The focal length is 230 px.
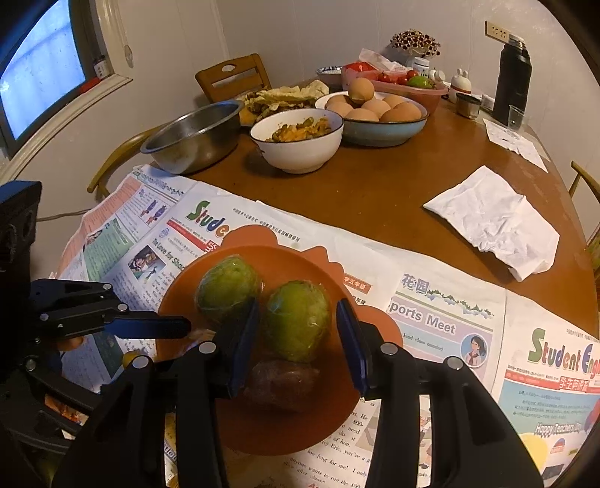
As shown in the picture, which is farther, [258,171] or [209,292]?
[258,171]

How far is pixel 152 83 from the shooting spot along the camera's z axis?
27.29 inches

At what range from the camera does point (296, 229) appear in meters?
0.21

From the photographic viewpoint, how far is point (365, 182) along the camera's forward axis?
0.25 meters

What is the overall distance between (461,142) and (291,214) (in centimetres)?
34.3

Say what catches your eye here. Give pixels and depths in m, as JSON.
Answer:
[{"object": "wrapped green fruit", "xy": [298, 319], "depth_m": 0.120}]

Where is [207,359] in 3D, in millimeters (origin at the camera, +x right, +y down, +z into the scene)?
(-31, 39, 69)

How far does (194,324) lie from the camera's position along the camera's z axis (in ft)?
0.52

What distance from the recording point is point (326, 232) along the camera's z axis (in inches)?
8.05

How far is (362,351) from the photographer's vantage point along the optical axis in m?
0.08

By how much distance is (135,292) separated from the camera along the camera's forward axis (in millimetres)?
193

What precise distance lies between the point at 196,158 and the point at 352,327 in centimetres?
31.2

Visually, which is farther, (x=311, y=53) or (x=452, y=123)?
(x=311, y=53)

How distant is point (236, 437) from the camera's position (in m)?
0.10

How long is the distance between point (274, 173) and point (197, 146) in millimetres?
120

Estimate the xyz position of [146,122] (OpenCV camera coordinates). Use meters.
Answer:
(-0.696, -0.578, 0.780)

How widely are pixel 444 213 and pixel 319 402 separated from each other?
0.20 m

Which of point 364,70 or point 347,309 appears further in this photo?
point 364,70
